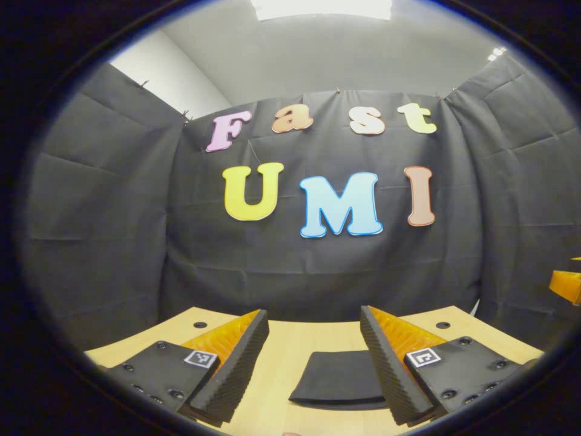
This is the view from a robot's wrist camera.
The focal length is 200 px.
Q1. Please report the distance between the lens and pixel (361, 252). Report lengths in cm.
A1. 79.6 cm

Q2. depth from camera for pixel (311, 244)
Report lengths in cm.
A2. 87.5 cm

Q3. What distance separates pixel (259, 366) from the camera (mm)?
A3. 353 mm

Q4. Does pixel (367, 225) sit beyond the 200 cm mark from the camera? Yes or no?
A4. No

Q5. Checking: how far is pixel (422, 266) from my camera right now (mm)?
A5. 727 mm

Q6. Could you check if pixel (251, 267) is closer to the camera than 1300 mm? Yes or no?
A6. Yes

